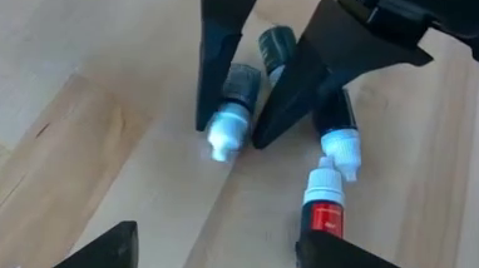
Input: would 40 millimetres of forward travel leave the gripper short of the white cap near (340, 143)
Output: Yes.
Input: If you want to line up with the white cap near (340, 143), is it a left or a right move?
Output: Right.
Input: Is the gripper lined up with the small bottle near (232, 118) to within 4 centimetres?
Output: Yes.
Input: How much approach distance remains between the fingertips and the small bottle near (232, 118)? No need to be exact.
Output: 0.09 metres.
